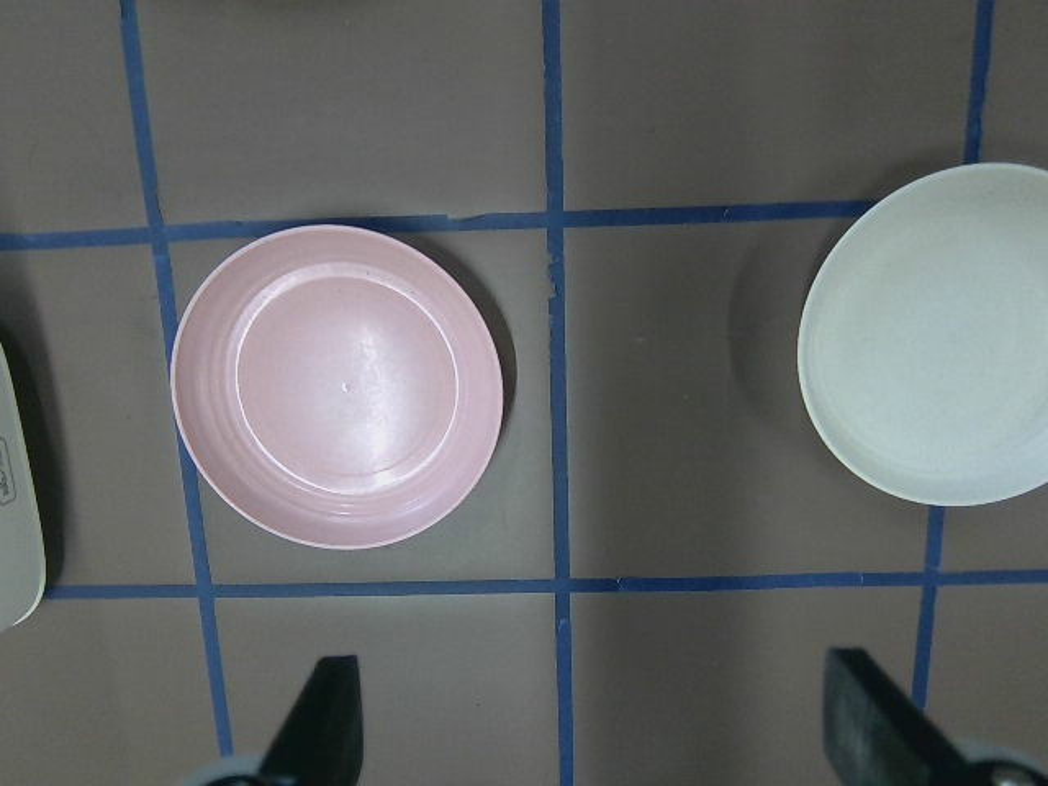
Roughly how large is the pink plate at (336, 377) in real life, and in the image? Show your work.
Real span ≈ 20.2 cm
Edge pixels: (172, 387), (501, 387)
Apparent span = 501 − 172 = 329 px
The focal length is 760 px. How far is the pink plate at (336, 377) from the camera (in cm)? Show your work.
Distance = focal length × real span ÷ apparent span = 760 × 20.2 ÷ 329 = 46.7 cm
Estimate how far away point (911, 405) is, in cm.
47.1
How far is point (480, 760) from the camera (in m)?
0.547
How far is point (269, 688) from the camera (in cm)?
53.9
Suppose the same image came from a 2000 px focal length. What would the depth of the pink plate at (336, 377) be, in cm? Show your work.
Distance = focal length × real span ÷ apparent span = 2000 × 20.2 ÷ 329 = 122.8 cm
